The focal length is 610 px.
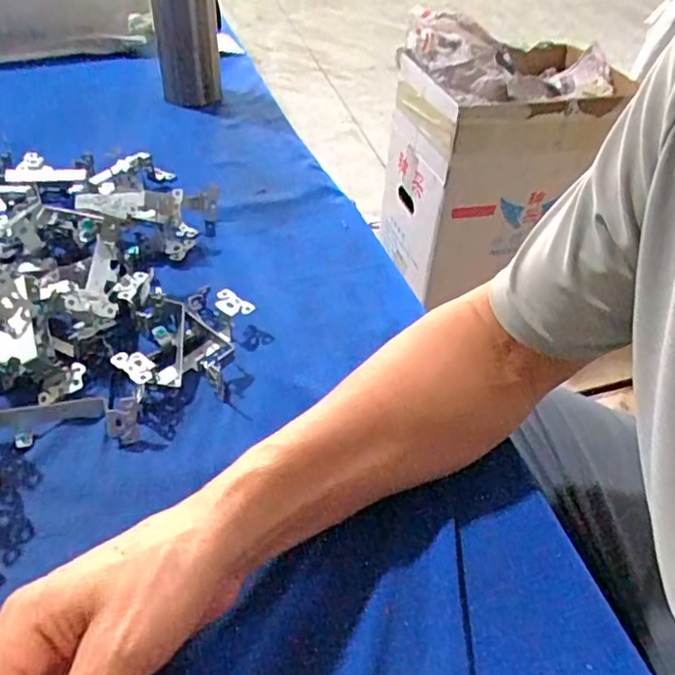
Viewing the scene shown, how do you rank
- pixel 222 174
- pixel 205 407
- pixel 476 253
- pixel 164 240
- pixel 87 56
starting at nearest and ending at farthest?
pixel 205 407
pixel 164 240
pixel 222 174
pixel 87 56
pixel 476 253

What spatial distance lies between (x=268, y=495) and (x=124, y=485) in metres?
0.13

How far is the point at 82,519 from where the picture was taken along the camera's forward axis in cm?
36.8

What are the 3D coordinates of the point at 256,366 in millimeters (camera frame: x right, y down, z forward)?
(-60, 22, 455)

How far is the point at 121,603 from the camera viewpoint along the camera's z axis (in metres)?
0.25

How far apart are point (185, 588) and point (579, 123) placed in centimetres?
103.8

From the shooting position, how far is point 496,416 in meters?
0.39

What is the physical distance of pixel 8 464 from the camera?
378 millimetres

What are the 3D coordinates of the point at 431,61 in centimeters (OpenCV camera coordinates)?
(17.9, -52.5, 116.1)

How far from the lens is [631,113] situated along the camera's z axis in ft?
0.99

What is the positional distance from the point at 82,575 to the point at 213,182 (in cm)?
44.1

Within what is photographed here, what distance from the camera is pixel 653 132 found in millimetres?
283

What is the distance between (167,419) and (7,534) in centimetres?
11.4

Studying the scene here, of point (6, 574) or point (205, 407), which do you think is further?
point (205, 407)

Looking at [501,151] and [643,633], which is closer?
[643,633]

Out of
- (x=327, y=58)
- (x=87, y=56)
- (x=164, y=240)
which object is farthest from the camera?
(x=327, y=58)

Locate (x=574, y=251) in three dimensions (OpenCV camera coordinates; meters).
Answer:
(0.129, -0.047, 0.332)

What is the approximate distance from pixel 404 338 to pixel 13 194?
15.45 inches

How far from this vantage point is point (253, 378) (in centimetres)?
44.7

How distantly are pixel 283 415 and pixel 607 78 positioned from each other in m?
1.04

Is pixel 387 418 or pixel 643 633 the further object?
pixel 643 633

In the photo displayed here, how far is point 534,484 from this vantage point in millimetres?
514

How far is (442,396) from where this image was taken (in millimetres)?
369
